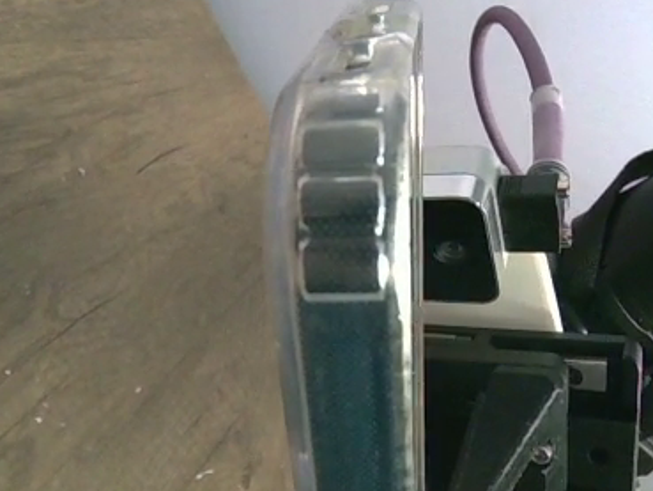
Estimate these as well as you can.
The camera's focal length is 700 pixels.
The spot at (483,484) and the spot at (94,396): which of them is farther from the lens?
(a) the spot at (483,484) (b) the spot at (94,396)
(b) the spot at (94,396)
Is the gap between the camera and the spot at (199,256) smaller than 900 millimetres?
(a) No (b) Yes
(b) Yes
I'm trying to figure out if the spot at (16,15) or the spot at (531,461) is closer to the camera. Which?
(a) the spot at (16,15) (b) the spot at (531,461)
(b) the spot at (531,461)
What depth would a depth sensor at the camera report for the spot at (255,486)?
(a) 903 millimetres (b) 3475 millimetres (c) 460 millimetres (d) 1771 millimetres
(c) 460 millimetres
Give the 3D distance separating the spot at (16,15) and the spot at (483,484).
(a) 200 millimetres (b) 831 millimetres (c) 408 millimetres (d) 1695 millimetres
(c) 408 millimetres
